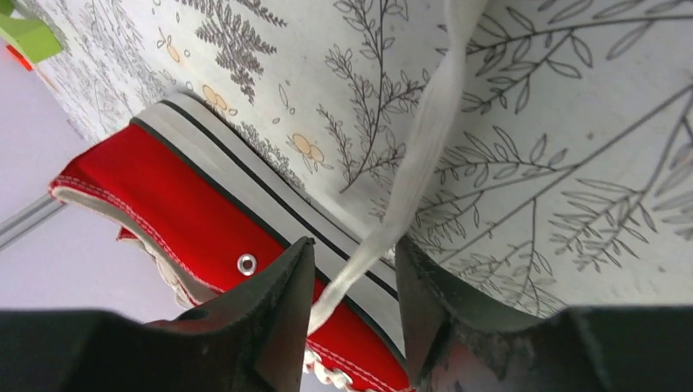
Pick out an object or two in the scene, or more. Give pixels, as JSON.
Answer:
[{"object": "white lace", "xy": [428, 134]}]

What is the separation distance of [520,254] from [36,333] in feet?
0.353

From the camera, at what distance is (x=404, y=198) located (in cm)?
12.3

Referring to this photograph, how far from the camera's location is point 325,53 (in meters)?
0.106

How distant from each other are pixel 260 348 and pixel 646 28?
0.267 ft

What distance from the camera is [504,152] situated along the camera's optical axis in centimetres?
8.7

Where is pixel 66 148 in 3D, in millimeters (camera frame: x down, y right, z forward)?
(-84, -496, 678)

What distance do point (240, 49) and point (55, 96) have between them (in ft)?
1.846

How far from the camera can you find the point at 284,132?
0.154m

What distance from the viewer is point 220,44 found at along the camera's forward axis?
0.141 metres

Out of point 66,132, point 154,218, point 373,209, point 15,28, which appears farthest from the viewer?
point 66,132

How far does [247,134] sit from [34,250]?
756mm

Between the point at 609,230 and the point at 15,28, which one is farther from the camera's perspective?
the point at 15,28

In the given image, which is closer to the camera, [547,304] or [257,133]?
[547,304]

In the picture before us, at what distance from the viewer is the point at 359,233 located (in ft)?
0.563

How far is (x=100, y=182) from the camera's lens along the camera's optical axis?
177 mm

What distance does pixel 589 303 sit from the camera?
0.335 feet

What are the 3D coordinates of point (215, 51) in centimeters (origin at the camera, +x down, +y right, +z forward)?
(-5.6, -5.1, 14.8)
